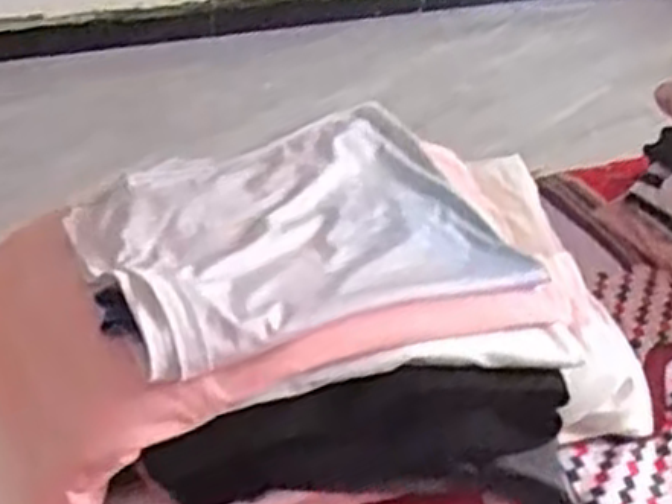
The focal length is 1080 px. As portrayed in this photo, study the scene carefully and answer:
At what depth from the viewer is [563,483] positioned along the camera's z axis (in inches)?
31.60

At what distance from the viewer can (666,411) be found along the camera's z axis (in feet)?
2.88

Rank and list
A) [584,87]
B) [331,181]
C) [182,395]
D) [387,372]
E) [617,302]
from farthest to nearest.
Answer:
[584,87] → [617,302] → [331,181] → [387,372] → [182,395]

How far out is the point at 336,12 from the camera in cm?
257.2

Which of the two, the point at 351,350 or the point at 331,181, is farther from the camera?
the point at 331,181

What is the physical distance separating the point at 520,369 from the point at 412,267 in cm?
10.3

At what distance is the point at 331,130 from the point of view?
873mm

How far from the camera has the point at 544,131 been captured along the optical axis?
7.127 feet

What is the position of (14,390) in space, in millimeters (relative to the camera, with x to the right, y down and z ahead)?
(-215, 92, 741)

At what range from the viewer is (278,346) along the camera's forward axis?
0.67 m

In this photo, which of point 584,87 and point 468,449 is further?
point 584,87

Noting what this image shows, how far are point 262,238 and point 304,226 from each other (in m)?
0.04

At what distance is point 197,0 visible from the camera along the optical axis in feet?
8.26

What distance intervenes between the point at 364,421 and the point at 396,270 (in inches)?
4.24

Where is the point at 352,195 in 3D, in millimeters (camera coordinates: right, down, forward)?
(13, -44, 831)

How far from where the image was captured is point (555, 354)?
0.77 meters

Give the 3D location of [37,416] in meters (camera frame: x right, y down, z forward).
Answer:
(-0.191, 0.105, 0.711)

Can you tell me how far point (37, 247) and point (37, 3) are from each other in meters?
1.73

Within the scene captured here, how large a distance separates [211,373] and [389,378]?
127 millimetres

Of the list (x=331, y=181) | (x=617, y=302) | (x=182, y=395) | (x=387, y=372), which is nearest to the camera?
(x=182, y=395)

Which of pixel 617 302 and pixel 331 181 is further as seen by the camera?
pixel 617 302

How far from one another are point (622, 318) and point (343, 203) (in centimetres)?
31.3

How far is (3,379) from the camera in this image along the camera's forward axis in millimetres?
750
